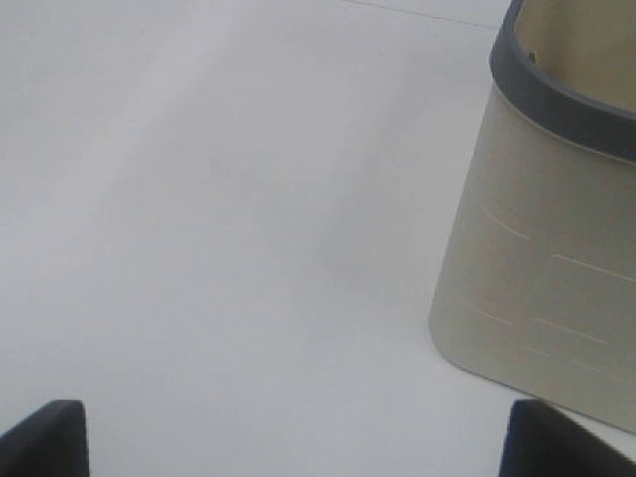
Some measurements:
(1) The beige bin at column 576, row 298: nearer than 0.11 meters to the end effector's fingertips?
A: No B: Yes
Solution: A: No
